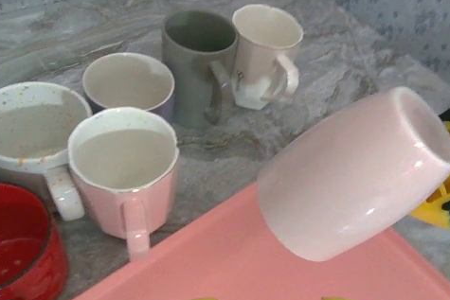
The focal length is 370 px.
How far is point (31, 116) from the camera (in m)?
0.34
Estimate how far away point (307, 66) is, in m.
0.59
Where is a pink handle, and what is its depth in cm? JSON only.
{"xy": [134, 211], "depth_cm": 27.0}
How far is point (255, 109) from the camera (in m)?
0.50
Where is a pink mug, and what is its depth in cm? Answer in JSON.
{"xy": [364, 167], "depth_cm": 19.1}
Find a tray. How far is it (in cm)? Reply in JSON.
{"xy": [226, 257], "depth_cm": 36.8}
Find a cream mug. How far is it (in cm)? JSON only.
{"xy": [271, 35], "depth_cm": 46.1}
